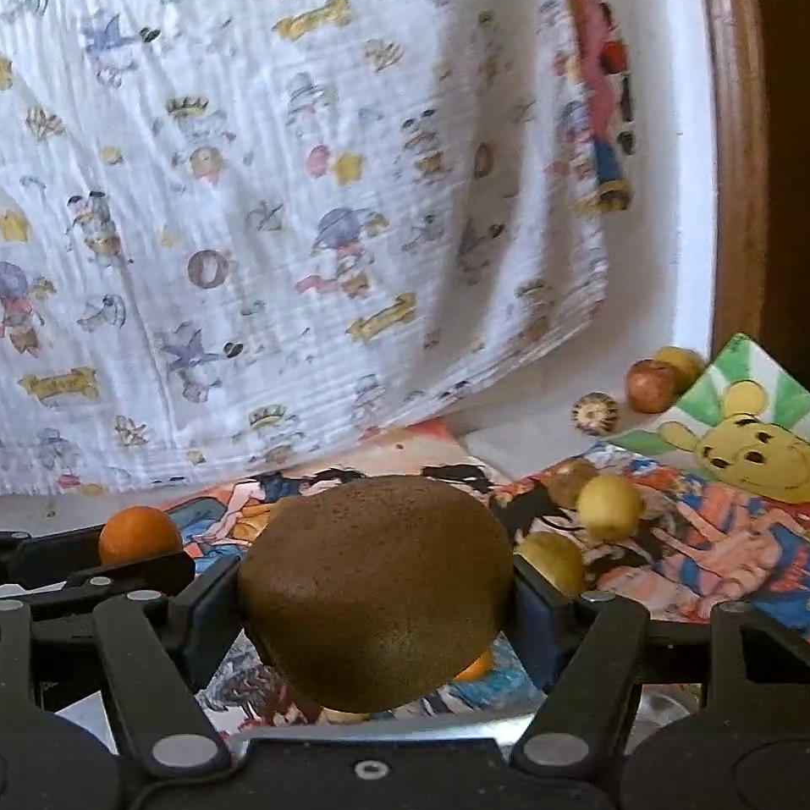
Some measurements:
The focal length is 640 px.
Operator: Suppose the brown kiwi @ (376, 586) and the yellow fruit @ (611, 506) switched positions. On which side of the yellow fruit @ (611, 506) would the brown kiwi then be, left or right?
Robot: Right
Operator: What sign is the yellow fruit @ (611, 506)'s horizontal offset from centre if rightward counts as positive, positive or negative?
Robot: Positive
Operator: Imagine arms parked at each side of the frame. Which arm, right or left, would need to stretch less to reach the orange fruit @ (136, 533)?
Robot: Left
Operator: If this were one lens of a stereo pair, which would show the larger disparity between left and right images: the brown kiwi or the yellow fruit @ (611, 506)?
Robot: The brown kiwi
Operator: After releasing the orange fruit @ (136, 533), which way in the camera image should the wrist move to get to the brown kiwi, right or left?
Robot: Right
